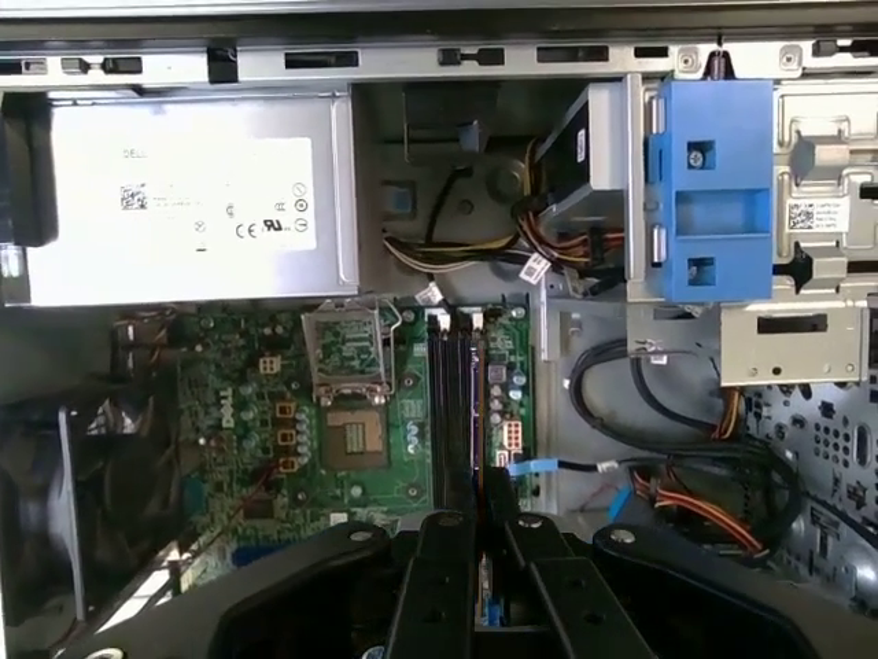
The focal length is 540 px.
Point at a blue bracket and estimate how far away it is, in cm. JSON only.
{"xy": [708, 186], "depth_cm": 20.0}
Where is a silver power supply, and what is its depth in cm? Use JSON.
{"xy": [180, 199], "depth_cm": 20.8}
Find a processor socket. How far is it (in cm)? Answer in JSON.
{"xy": [356, 437], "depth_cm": 35.9}
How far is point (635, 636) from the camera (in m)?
0.075
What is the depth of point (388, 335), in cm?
34.6
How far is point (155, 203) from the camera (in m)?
0.208
